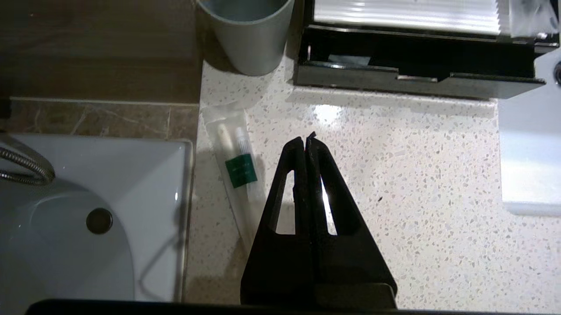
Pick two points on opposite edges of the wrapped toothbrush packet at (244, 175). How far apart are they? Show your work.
Real size ~ 3.6 cm
Edges: (223, 182), (258, 172)
Apparent size = sqrt((258 - 223)**2 + (182 - 172)**2) = 36 px
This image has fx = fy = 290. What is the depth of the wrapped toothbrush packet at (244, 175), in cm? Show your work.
Depth = focal length * real size / apparent size = 290 * 3.6 / 36 = 29.0 cm
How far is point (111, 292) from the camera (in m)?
0.856
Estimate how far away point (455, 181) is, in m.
0.290
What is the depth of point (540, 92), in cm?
45.3
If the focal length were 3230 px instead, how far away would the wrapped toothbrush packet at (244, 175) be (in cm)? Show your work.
Depth = focal length * real size / apparent size = 3230 * 3.6 / 36 = 323.0 cm
